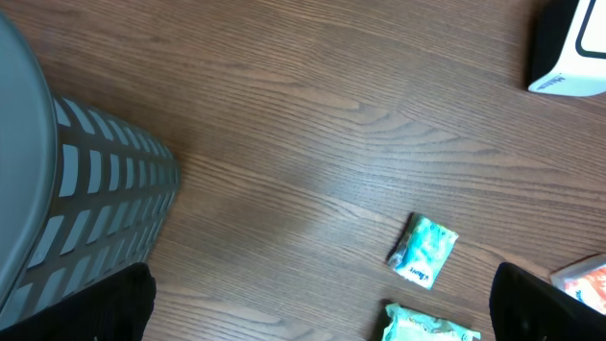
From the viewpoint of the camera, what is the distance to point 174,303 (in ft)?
1.250

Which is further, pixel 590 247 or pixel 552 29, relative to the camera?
pixel 590 247

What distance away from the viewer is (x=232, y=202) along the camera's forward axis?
1.259 ft

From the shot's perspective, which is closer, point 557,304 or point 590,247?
point 557,304

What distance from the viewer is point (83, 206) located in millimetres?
176

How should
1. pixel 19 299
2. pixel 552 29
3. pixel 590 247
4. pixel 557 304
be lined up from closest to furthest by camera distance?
pixel 557 304
pixel 19 299
pixel 552 29
pixel 590 247

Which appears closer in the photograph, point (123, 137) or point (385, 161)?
point (123, 137)

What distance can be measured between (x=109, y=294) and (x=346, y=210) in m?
0.327

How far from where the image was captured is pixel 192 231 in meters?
0.383

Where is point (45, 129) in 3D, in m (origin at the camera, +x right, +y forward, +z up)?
(-0.108, 0.131, 0.017)

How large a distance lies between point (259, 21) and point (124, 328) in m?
0.384

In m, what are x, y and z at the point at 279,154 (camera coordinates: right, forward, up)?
(-0.028, 0.385, 0.020)

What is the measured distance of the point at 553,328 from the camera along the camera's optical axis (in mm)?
69

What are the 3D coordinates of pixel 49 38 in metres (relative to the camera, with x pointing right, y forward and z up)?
(-0.314, 0.387, 0.163)

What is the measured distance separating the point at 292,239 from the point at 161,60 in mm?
275

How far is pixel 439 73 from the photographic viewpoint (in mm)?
390

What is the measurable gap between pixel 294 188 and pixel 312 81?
13.5 centimetres

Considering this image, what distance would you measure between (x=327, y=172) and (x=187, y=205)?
177 mm

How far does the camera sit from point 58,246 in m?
0.167

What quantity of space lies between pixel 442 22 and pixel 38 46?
0.504 metres

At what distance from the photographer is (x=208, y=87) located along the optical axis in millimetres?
386

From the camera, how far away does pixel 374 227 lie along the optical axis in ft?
1.261

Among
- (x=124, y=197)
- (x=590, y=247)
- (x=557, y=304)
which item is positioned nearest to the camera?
(x=557, y=304)
